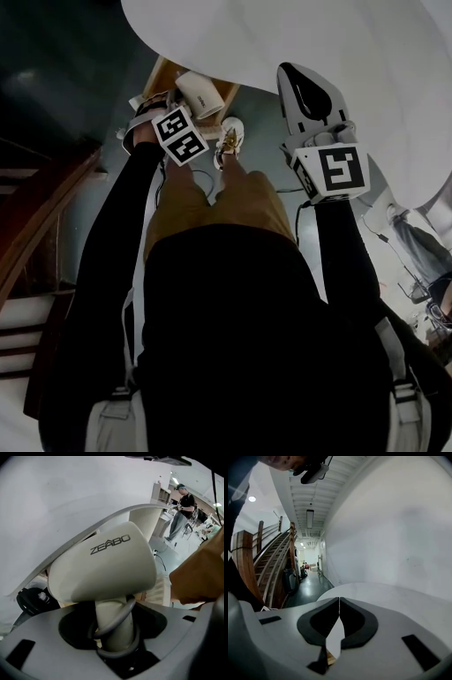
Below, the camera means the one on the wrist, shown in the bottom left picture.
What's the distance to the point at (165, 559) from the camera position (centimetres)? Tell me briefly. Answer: The point at (165, 559) lies at roughly 76.0 cm from the camera.
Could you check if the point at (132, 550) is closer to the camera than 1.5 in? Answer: No.
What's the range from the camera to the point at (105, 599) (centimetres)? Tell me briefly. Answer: The point at (105, 599) sits 7.0 cm from the camera.
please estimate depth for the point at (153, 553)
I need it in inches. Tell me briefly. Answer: The camera is separated from the point at (153, 553) by 31.1 in.
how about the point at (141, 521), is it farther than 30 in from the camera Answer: No.
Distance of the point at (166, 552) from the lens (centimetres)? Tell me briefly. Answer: From where the picture was taken, the point at (166, 552) is about 82.8 cm away.
